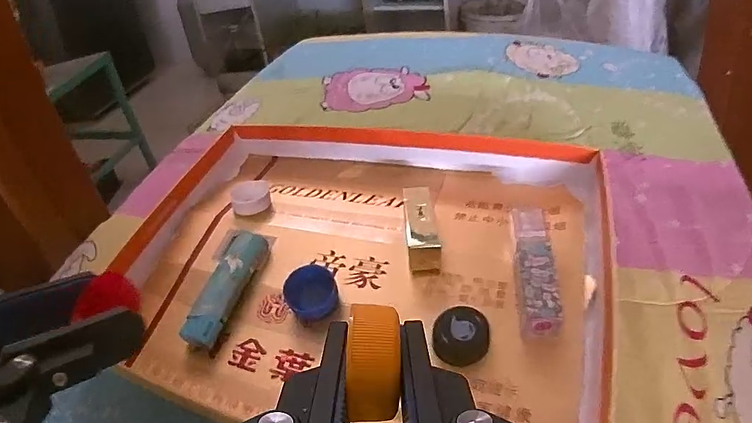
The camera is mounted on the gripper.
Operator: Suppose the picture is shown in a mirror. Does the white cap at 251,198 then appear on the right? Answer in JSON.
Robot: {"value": "yes"}
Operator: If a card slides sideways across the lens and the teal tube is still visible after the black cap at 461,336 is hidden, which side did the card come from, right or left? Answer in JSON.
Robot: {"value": "right"}
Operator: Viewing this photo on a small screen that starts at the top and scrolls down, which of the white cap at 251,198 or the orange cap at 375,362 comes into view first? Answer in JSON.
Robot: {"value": "the white cap"}
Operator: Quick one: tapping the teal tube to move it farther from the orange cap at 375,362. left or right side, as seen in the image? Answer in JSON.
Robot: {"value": "right"}
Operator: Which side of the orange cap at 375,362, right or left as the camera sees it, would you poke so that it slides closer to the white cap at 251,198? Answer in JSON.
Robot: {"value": "right"}
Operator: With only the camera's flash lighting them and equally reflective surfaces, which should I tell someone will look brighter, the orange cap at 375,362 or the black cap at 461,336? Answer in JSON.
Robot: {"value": "the orange cap"}
